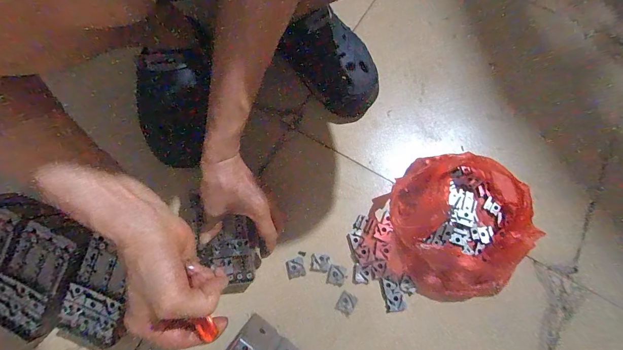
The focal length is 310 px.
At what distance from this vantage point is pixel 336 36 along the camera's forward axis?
0.487 metres

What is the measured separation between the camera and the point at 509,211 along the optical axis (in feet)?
1.551

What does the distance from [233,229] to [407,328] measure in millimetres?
280

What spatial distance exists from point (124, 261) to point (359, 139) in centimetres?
38.0

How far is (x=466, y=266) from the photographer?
1.399 ft

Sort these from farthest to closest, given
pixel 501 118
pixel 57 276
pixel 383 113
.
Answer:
pixel 501 118
pixel 383 113
pixel 57 276

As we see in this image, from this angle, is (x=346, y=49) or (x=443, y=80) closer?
(x=346, y=49)

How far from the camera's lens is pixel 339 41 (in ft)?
1.603

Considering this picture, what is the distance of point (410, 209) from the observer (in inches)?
18.24

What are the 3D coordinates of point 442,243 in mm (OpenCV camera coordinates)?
(192, 101, 449)

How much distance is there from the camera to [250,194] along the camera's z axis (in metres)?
0.379

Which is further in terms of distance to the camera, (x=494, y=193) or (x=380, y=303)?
(x=494, y=193)

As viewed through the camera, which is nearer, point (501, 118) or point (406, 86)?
point (406, 86)

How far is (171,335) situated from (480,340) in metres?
0.410

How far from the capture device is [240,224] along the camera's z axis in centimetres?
42.1

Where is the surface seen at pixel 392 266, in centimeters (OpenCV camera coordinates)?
(12.1, 13.5, 45.5)

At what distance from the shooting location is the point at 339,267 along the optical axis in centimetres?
45.0

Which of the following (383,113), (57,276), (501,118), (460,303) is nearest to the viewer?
(57,276)

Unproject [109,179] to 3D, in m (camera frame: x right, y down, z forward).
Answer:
(-0.179, 0.004, 0.272)

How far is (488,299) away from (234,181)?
1.319ft

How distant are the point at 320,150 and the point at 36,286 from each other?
430 mm

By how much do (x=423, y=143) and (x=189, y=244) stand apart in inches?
15.91

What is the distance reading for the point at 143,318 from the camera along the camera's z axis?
0.839 feet
